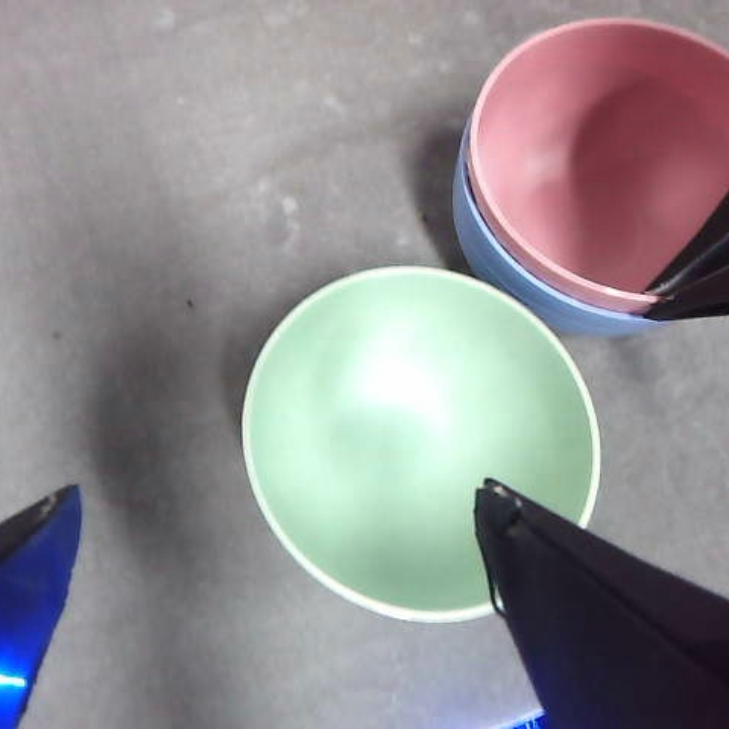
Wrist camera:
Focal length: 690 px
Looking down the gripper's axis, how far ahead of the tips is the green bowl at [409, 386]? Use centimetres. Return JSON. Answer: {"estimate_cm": 22.5}
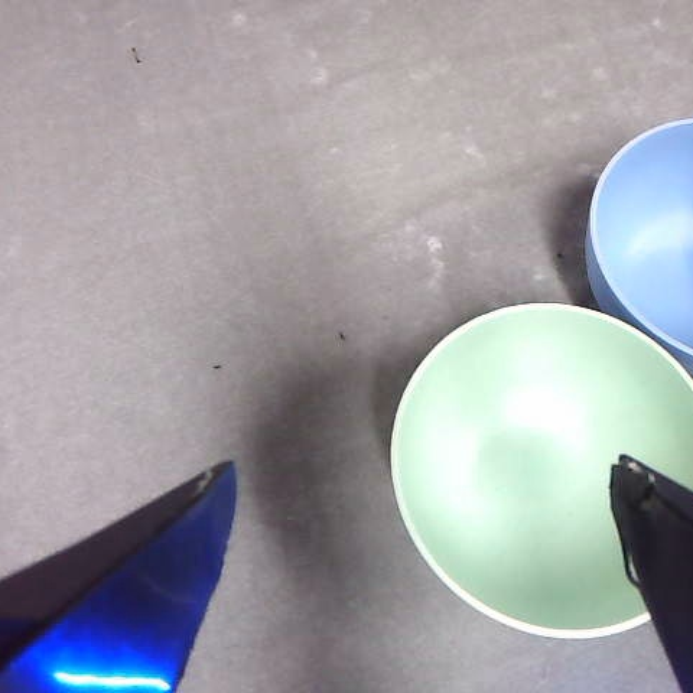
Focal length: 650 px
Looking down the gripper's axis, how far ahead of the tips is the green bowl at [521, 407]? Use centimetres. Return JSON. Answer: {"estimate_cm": 22.1}
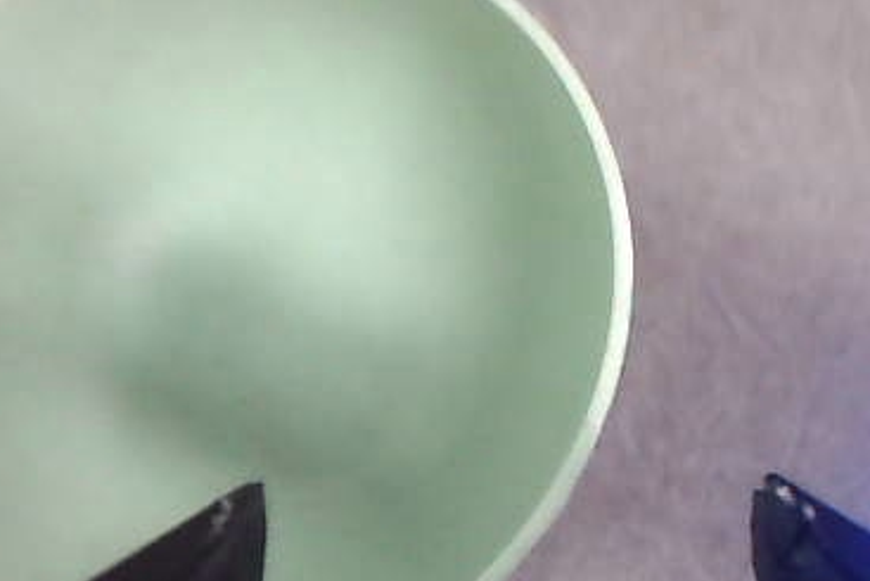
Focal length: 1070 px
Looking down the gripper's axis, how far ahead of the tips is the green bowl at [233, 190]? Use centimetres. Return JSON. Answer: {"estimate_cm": 16.1}
